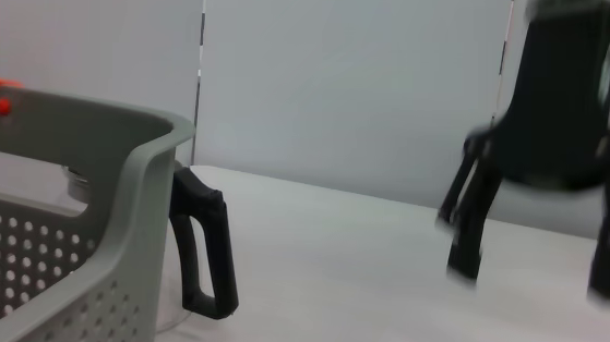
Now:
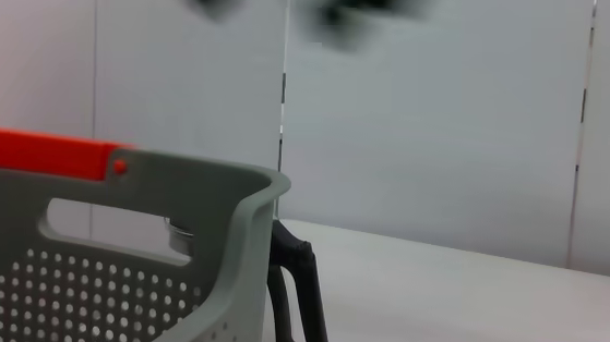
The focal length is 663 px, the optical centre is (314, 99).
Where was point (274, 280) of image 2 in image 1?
[182, 229]
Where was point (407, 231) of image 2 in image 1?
[325, 179]
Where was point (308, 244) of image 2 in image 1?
[219, 193]
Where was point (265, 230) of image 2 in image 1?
[165, 180]
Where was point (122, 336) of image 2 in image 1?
[9, 289]
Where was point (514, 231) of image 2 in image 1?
[429, 180]
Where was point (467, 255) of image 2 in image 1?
[383, 203]
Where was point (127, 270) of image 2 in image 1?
[13, 220]
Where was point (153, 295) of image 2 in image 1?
[42, 247]
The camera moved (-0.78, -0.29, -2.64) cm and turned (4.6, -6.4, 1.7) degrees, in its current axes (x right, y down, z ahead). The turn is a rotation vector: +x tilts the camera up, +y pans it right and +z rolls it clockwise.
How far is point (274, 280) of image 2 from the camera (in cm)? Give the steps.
Same point in image 1: (182, 229)
Lens distortion: small
Without the rotation = (182, 229) rotated by (-4.6, 6.4, -1.7) degrees = (261, 286)
Shift in x = 261 - 274 = -13 px
Pixels from centre = 261 - 314 = -53 px
Depth = (focal length * move right - pixels from centre * move ahead) / shift = (663 * (-0.78) - (-53) * (-2.64)) / (-13) = (-517.14 - 139.92) / (-13) = -657.06 / (-13) = 50.5 cm
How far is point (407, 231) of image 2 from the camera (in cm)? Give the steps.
Same point in image 1: (325, 179)
Lens distortion: small
Without the rotation = (325, 179) rotated by (-4.6, 6.4, -1.7) degrees = (403, 233)
Shift in x = 403 - 407 = -4 px, too small to triangulate
Estimated depth ~ 88.4 cm
